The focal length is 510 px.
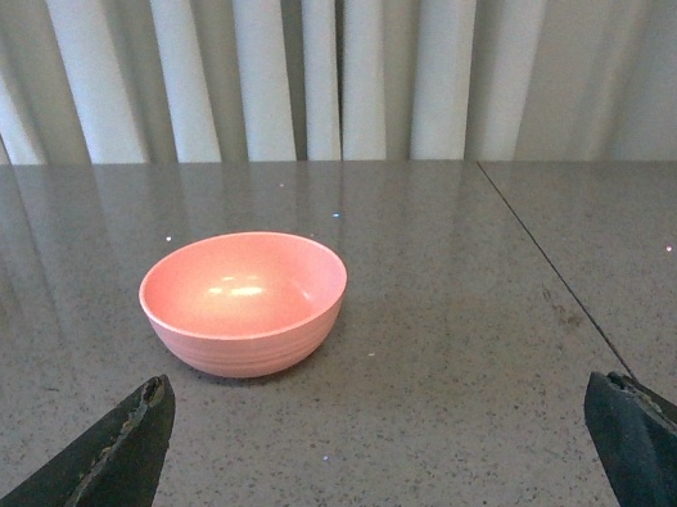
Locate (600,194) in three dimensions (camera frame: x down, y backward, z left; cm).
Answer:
(-6.9, -61.2, -30.8)

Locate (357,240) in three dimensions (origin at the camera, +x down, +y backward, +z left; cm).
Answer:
(-1.2, -51.1, -1.9)

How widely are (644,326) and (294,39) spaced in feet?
1.659

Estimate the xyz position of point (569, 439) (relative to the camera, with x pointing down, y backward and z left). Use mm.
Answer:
(106, -288, -131)

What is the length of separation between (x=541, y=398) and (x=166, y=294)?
0.260 metres

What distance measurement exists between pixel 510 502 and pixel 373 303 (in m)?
0.189

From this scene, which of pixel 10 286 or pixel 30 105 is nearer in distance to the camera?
pixel 10 286

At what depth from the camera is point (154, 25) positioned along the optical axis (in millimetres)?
637

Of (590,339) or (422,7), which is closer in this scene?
(590,339)

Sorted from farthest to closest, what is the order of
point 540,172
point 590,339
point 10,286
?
1. point 540,172
2. point 10,286
3. point 590,339

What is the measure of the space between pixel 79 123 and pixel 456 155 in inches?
21.01

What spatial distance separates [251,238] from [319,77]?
32.4cm

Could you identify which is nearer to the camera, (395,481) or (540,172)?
(395,481)

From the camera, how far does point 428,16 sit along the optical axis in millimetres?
641

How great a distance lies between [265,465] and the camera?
274mm

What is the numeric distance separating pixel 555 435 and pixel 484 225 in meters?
0.282

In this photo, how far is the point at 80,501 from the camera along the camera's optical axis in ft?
0.220

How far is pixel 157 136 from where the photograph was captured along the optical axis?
72.7cm

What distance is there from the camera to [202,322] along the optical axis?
38.0 centimetres

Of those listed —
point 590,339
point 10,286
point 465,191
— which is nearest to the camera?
point 590,339

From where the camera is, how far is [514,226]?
1.753ft

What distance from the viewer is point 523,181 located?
65.2cm

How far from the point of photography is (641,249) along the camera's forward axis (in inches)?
19.27
